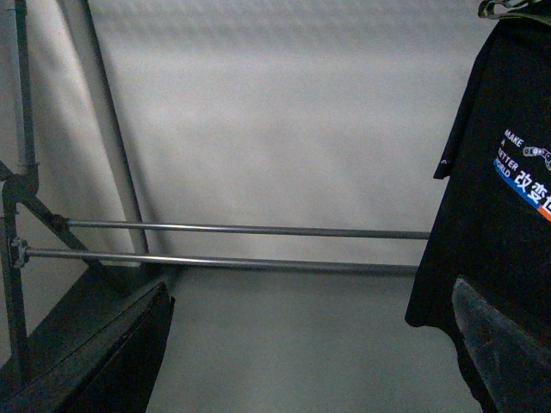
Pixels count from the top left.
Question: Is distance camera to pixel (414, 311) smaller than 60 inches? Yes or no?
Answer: yes

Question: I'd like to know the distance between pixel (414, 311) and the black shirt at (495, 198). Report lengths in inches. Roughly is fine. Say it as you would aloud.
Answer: sixteen inches

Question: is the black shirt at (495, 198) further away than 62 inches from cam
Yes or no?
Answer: no

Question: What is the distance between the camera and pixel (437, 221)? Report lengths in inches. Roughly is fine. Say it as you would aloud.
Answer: thirty inches

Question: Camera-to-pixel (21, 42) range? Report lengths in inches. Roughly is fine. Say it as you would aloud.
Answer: thirty-seven inches

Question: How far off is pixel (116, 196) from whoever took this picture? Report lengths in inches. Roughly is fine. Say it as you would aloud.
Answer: fifty-eight inches

